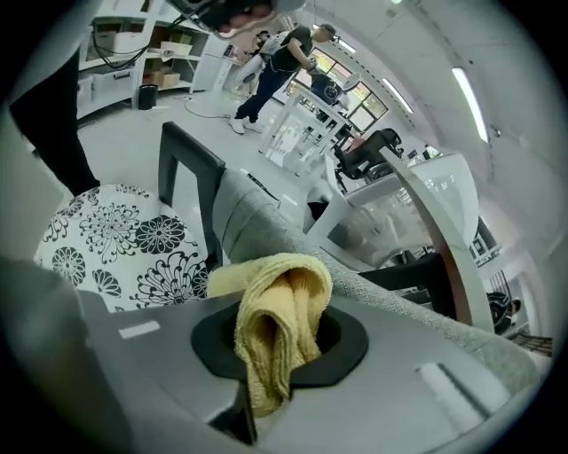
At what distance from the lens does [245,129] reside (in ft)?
4.943

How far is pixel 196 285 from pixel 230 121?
6.354ft

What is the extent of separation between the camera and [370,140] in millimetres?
1275

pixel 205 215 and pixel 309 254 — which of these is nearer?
pixel 309 254

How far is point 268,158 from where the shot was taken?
141.1 cm

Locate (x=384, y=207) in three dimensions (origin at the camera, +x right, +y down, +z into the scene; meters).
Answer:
(0.308, -0.046, 0.353)

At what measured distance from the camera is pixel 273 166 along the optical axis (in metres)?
1.380

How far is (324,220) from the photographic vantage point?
0.447m

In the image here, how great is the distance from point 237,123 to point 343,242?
181.1 cm

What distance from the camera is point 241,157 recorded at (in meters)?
1.171

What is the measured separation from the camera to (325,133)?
1.150 metres

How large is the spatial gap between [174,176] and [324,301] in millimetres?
258

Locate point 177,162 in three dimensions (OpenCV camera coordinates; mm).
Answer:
(-153, -86, 153)

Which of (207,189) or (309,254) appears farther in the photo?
(207,189)

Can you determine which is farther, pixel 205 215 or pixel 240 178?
pixel 205 215

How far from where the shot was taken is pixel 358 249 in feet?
1.653

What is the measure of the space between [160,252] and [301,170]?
1525mm

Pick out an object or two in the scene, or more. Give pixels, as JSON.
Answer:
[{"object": "cloth", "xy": [275, 328]}]
